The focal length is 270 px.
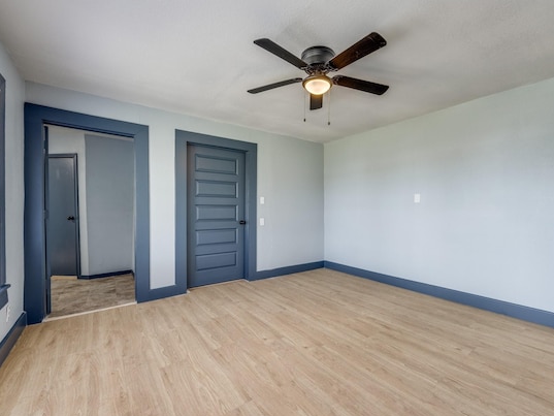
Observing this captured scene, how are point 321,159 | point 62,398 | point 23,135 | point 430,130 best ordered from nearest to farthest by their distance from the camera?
1. point 62,398
2. point 23,135
3. point 430,130
4. point 321,159

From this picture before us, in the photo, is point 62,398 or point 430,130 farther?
point 430,130

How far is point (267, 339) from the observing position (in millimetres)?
2565

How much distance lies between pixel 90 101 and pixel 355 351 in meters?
3.95

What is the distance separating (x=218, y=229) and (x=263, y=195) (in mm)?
953

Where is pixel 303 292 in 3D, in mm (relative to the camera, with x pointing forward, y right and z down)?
(3928, 406, 1234)

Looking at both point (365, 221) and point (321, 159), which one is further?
point (321, 159)

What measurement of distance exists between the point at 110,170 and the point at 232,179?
237cm

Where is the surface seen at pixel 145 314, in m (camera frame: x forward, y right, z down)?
(3.26, -1.50, 1.23)

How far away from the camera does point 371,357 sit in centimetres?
218

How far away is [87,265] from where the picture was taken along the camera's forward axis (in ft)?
16.3

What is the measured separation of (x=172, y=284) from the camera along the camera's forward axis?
389cm

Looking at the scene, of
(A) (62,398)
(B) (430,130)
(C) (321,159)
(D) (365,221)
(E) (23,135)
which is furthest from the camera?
(C) (321,159)

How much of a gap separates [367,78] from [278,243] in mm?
3057

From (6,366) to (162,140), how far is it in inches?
107

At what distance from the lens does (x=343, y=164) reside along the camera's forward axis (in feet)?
16.8

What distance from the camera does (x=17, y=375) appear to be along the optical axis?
2130mm

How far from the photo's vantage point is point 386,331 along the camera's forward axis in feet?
8.61

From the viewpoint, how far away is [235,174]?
4.63 metres

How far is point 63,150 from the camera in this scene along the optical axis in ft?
16.5

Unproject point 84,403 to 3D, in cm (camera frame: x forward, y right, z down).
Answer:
(180, -121, 123)

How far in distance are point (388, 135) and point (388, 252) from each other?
188cm

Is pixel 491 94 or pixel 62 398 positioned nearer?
pixel 62 398
